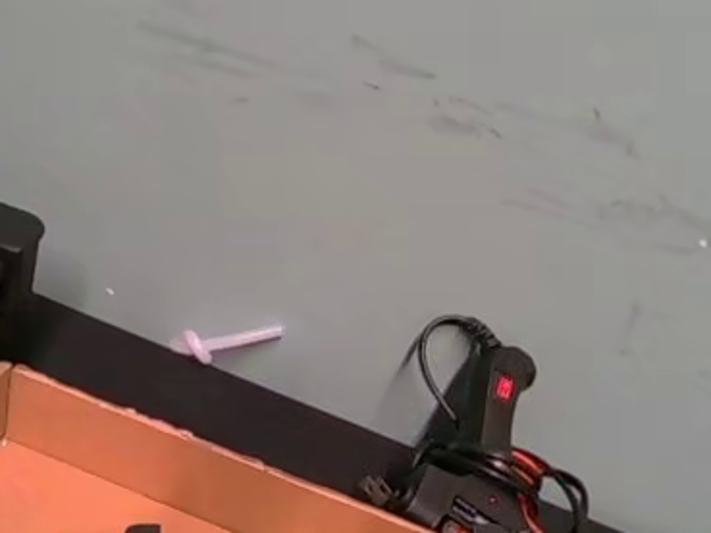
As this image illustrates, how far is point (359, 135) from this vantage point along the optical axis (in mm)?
354

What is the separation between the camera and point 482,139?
13.56 inches

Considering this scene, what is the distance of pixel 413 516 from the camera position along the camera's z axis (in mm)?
308

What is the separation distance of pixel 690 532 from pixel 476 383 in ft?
0.505

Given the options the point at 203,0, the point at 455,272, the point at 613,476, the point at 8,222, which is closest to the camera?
the point at 8,222

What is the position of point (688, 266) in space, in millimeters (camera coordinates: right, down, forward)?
(147, 1, 350)

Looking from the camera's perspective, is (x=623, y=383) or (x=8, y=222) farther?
(x=623, y=383)

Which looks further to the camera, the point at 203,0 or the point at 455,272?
the point at 455,272

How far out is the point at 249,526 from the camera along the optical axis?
12.19 inches

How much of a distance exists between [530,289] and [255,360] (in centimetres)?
15.0

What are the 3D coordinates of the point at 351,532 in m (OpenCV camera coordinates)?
(-0.002, 0.108, 0.302)

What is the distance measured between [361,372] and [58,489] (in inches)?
6.57

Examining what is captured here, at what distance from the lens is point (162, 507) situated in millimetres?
312

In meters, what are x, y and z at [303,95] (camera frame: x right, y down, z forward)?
(-0.024, -0.078, 0.352)

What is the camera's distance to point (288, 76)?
1.146ft

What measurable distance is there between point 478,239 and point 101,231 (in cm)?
19.8

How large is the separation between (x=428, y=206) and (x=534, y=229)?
0.049 m

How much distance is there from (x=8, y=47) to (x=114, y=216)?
0.097m

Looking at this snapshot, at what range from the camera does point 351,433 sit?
0.397 meters

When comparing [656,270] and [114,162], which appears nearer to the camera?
[656,270]

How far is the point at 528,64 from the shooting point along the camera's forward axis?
12.93 inches

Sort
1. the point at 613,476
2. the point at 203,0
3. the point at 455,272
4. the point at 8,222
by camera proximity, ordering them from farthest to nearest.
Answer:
1. the point at 613,476
2. the point at 455,272
3. the point at 203,0
4. the point at 8,222

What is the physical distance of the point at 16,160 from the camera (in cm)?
39.4
